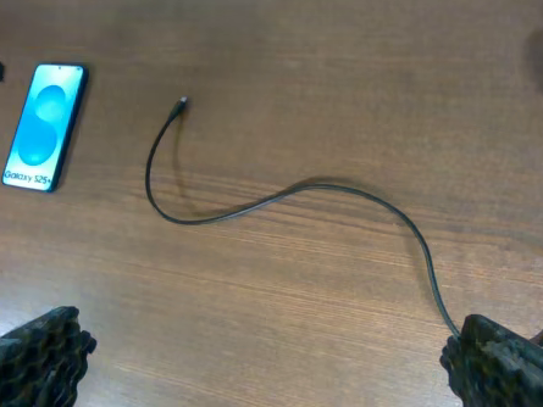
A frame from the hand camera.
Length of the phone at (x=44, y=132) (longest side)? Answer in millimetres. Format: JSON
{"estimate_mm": 158}
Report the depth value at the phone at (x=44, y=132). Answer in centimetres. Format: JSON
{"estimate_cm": 47.4}
